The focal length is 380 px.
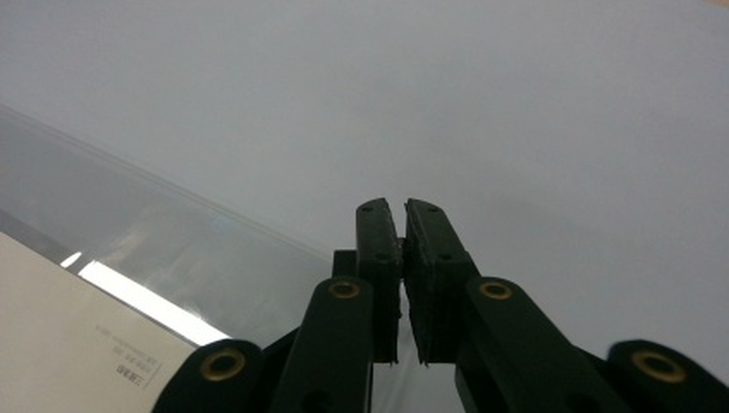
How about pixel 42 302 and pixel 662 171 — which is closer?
pixel 42 302

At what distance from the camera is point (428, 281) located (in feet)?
0.262

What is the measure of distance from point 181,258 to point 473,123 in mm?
151

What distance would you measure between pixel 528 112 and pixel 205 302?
0.176 meters

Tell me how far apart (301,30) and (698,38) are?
222mm

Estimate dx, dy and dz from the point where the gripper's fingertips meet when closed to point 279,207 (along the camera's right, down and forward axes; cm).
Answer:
(-4.7, -0.6, 5.8)

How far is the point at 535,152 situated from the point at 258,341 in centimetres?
15.2

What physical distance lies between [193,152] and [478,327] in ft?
0.531

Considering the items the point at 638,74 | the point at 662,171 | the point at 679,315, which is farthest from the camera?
the point at 638,74

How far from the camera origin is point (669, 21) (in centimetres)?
21.2

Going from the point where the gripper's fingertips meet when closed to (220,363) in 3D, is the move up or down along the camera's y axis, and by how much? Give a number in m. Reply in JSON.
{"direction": "down", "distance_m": 0.018}

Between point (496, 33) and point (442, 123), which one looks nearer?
point (442, 123)

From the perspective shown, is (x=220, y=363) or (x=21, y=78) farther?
(x=21, y=78)

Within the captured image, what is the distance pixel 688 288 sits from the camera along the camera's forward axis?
15.6 centimetres

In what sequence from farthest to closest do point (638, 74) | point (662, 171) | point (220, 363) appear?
point (638, 74)
point (662, 171)
point (220, 363)

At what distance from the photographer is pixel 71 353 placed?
0.148m

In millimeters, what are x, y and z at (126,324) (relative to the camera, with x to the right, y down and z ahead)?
(-97, 48, 151)

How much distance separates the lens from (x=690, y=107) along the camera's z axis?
0.625ft

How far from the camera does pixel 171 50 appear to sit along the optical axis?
20.6 cm

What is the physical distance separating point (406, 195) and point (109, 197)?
0.453 feet

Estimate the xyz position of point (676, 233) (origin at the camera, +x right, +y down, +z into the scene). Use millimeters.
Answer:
(139, 12, 165)

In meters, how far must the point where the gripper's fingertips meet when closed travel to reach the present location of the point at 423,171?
0.071

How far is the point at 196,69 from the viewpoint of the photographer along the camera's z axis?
0.200 m

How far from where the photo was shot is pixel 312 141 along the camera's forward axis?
18.3 cm

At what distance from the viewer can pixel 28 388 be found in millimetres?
143

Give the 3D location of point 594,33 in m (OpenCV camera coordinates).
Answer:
(0.130, -0.097, 0.209)

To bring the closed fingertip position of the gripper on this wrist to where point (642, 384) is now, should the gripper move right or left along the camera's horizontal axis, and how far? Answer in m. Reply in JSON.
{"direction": "right", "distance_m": 0.031}
